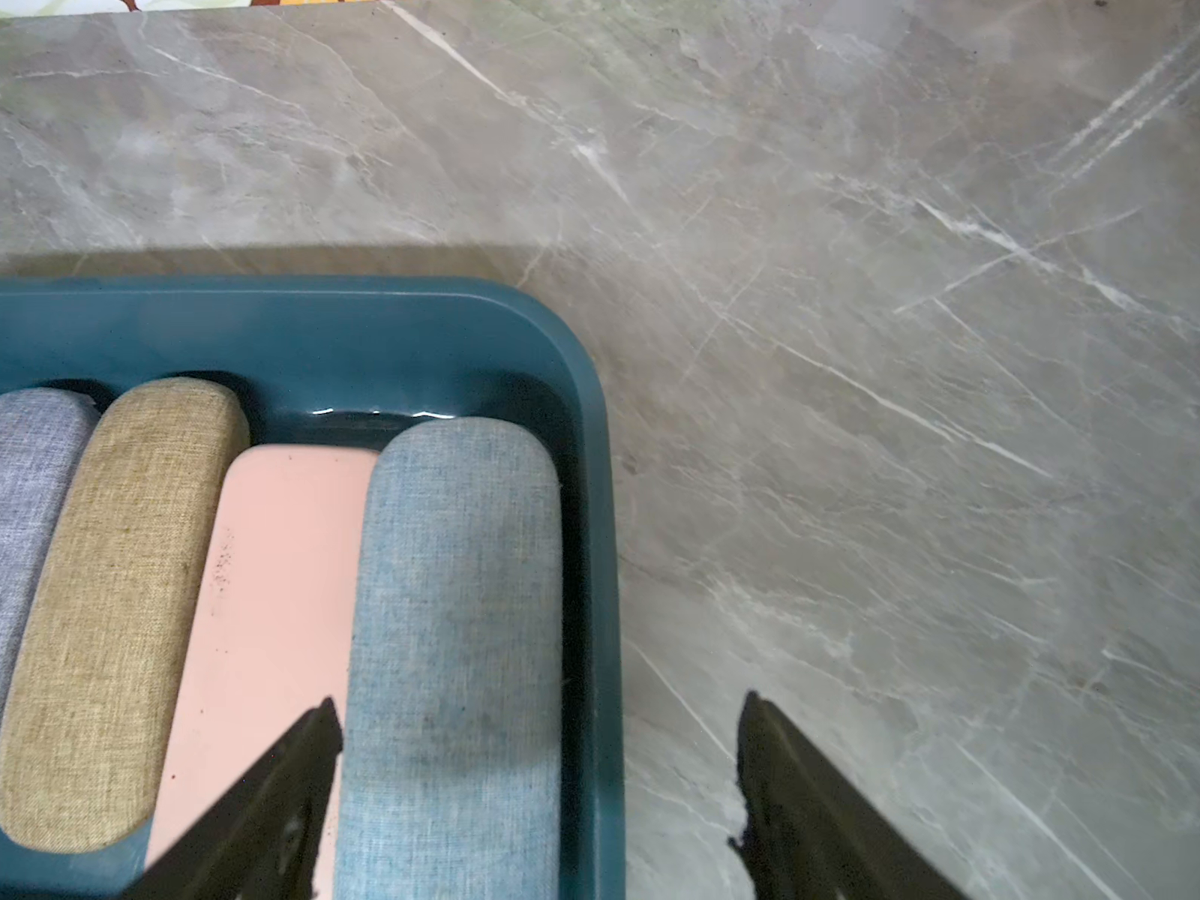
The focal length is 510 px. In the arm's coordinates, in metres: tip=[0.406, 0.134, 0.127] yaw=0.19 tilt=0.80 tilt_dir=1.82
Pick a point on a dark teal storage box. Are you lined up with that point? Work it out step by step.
Dark teal storage box: pixel (328, 351)
Spot straight below the gripper: (539, 707)
Error right in the image ≈ -0.085 m
Error up in the image ≈ 0.116 m
Image right, in the arm's axes = (cos(yaw), sin(yaw)) = (cos(0.19), sin(0.19)) = (0.982, 0.189)
Image up, in the arm's axes = (-sin(yaw), cos(yaw)) = (-0.189, 0.982)
Move = error right × image right + error up × image up = -0.085 × (0.982, 0.189) + 0.116 × (-0.189, 0.982) = (-0.105, 0.098) m
New position = tip + move = (0.406, 0.134) + (-0.105, 0.098) = (0.301, 0.232) m
Length of the move = √((-0.105)² + 0.098²) = 0.144 m
Lined up (within 0.02 m)? 0.144 ≥ 0.02, so no
